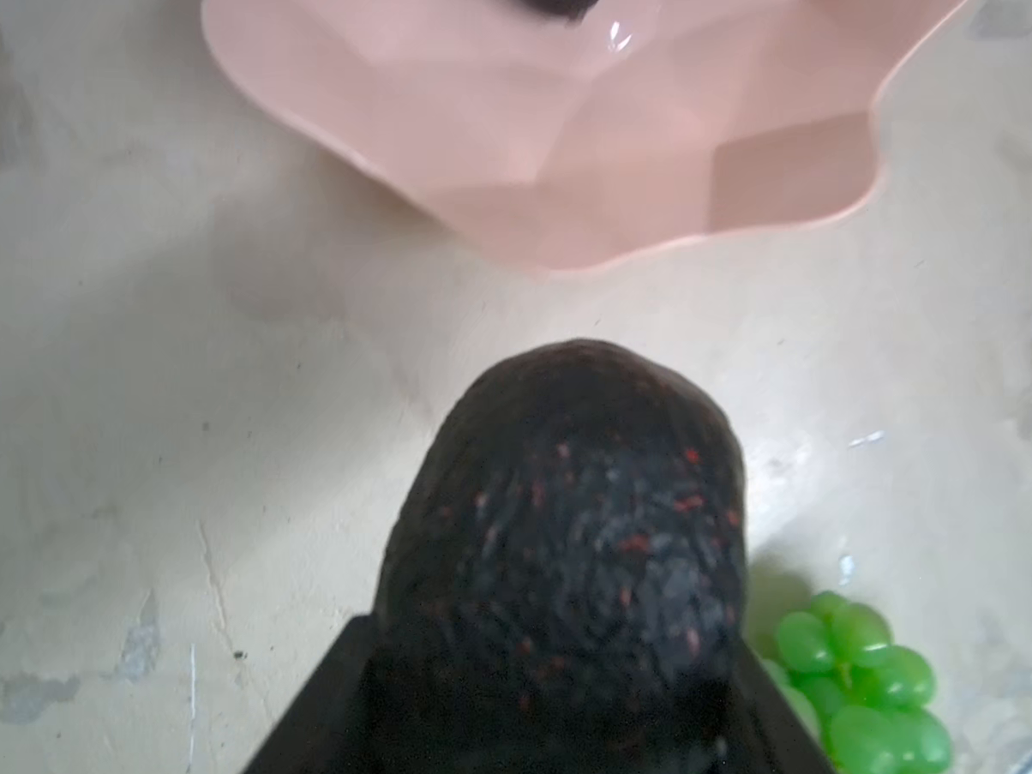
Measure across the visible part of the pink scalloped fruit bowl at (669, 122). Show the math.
Real size ≈ 21.4 cm
Opposite edges: (210, 45), (916, 45)
Size in pixels = 916 - 210 = 706 px
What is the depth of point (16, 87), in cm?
20.6
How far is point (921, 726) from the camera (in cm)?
18.1
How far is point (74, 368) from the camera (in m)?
0.202
